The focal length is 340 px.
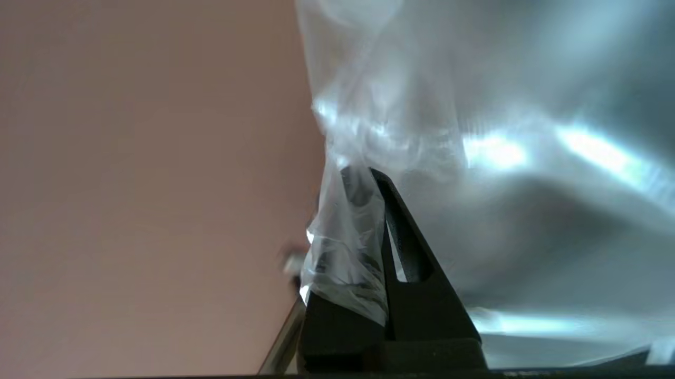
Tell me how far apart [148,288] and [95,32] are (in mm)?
499

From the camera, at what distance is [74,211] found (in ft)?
2.15

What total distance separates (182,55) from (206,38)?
0.186ft

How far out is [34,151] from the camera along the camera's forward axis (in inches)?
23.84

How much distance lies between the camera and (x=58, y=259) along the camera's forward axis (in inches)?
26.25

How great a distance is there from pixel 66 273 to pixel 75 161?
23.4 cm

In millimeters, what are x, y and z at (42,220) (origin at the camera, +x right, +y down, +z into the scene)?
(-556, 56, 642)

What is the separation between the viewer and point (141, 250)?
711 millimetres

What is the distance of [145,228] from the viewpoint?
2.301ft

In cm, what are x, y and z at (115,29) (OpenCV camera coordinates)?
(-38.8, -28.3, 59.3)

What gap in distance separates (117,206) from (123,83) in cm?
23.9

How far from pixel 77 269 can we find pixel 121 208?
6.18 inches

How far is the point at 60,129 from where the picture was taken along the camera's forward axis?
23.95 inches

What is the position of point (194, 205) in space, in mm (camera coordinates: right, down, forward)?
(-303, 30, 724)

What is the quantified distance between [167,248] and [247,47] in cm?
45.2

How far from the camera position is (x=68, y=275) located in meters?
0.68

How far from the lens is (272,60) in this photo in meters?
0.71

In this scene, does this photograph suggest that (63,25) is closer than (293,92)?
Yes

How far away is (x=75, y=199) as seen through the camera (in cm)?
64.9
